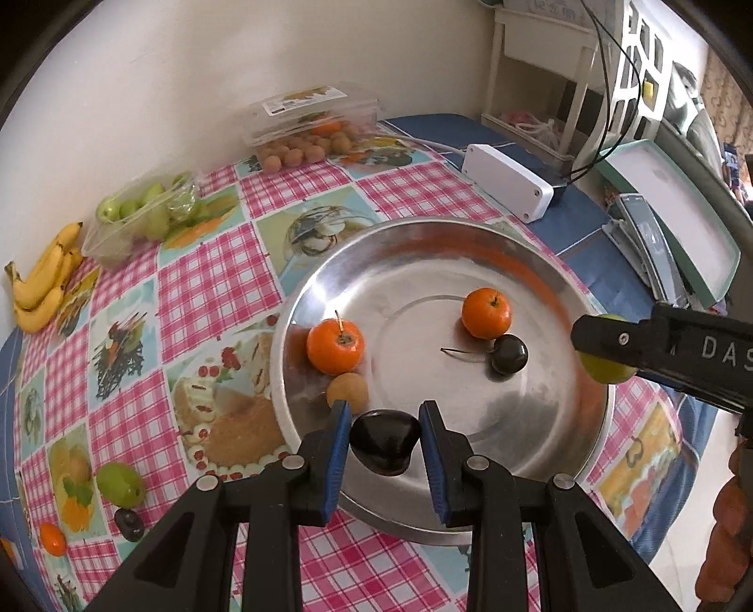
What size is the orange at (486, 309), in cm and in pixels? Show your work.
Physical size: about 3.6 cm
Edge pixels: (486, 287), (486, 339)
Size in the image = 339 - 287 = 52 px
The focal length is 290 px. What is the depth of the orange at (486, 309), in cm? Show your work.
Distance = focal length * physical size / size in the image = 290 * 3.6 / 52 = 20.1 cm
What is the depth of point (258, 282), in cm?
23.5
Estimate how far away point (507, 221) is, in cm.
27.6
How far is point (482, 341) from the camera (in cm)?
20.7
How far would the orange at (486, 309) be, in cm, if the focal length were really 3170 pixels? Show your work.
Distance = focal length * physical size / size in the image = 3170 * 3.6 / 52 = 219.5 cm
